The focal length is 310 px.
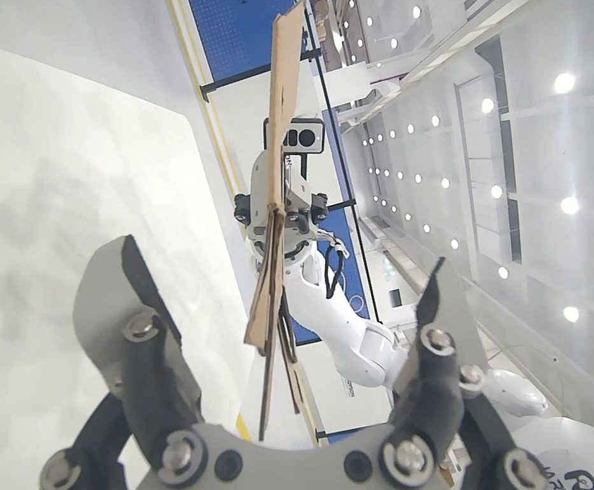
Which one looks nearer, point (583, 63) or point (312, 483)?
point (312, 483)

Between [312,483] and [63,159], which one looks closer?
[312,483]

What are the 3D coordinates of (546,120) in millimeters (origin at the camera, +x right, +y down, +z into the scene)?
(2863, -1436, 3357)

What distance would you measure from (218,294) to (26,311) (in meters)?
0.41

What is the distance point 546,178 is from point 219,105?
12.801ft

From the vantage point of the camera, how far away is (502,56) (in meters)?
3.65

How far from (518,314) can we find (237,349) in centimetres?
549.6

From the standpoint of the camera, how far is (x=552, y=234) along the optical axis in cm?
374.7

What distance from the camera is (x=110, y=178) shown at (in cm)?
36.5

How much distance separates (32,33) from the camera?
1.03m

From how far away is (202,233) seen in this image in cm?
60.9

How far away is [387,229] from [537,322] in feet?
11.87

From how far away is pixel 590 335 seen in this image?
3.51 meters

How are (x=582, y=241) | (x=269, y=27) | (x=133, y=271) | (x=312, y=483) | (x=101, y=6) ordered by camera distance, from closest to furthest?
1. (x=312, y=483)
2. (x=133, y=271)
3. (x=101, y=6)
4. (x=269, y=27)
5. (x=582, y=241)

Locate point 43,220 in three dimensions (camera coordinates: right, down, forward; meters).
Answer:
(-0.224, -0.022, 0.260)

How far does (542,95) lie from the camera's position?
3.30 meters

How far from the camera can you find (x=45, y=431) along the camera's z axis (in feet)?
0.70
